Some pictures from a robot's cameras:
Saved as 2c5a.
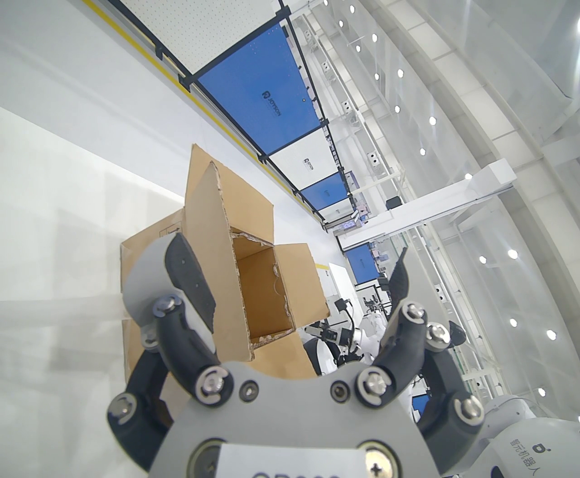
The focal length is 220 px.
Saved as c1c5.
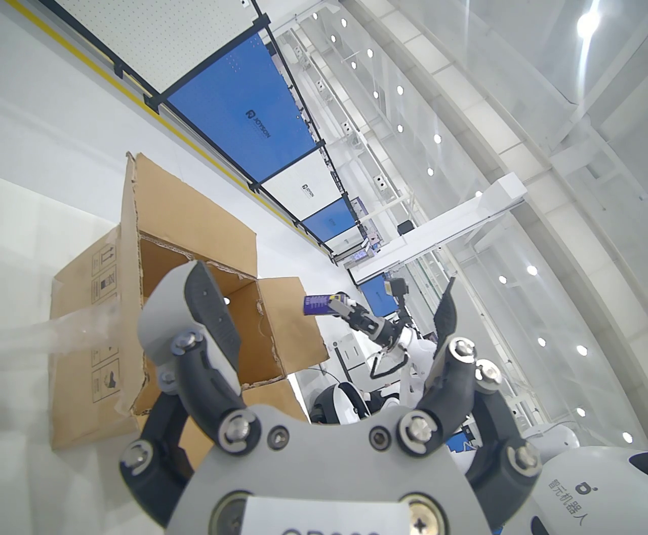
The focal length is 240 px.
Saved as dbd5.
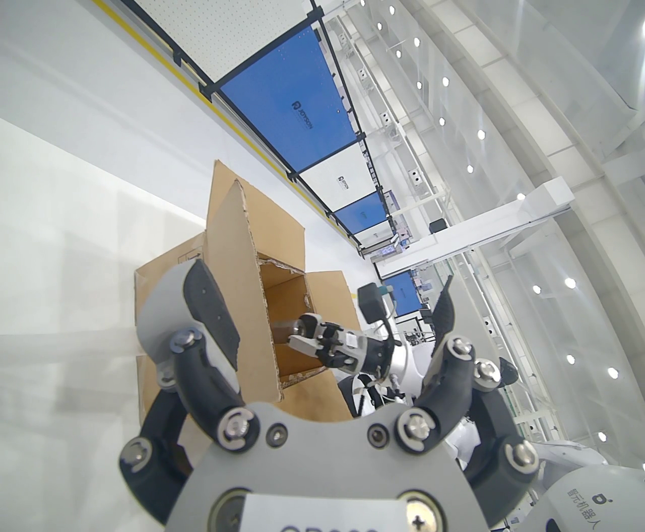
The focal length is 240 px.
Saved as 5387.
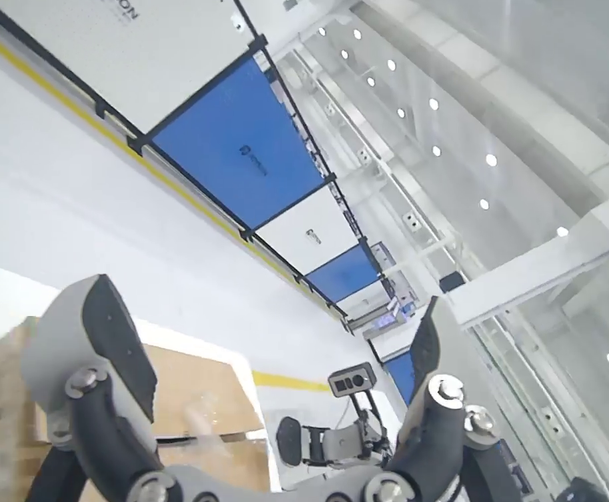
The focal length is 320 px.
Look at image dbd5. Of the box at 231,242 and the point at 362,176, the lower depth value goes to the box at 231,242.
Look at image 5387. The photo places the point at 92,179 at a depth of 1.7 m.
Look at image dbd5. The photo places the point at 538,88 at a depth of 6.3 m.
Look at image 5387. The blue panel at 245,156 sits 2.7 m from the camera.
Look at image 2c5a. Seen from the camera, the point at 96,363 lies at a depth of 0.3 m.
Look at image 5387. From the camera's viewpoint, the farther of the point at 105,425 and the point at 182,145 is the point at 182,145.
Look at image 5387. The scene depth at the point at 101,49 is 1.8 m.
